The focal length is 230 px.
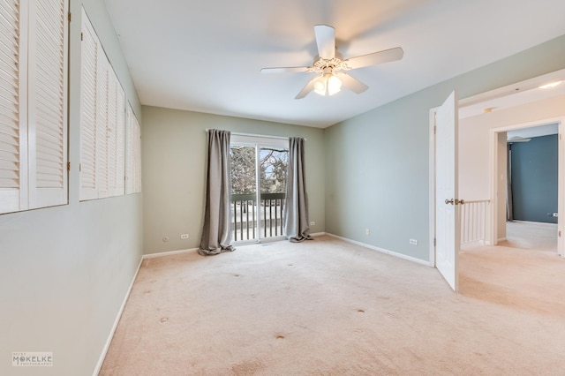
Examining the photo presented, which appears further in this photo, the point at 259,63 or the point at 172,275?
the point at 172,275

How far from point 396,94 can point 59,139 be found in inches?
150

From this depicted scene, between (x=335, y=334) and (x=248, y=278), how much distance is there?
138cm

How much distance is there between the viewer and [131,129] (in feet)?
8.83

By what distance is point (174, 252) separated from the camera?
386cm

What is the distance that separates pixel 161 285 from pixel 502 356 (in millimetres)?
3076

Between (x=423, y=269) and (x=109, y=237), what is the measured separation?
354 cm

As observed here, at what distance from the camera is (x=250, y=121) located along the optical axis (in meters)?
4.49

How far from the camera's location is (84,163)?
1.27m

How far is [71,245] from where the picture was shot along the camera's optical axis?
42.3 inches

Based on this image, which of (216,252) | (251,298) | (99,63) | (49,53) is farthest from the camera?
(216,252)

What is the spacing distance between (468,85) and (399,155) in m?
1.19

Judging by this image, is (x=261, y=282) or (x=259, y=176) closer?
(x=261, y=282)

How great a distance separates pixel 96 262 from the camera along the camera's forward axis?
143 cm

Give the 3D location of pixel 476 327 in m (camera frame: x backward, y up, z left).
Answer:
(-1.80, -1.11, -1.54)

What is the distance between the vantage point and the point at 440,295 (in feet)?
7.62

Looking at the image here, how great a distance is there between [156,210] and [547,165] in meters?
9.89

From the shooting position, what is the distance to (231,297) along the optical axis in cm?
237

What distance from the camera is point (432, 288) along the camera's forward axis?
248 centimetres

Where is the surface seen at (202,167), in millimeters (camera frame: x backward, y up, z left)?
(-4105, 377, 1451)

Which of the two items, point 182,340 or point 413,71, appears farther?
point 413,71

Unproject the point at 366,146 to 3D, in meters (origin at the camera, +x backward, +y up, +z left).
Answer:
(-4.19, 0.78, -1.56)

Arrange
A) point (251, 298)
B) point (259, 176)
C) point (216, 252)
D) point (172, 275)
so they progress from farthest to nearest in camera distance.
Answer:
point (259, 176)
point (216, 252)
point (172, 275)
point (251, 298)
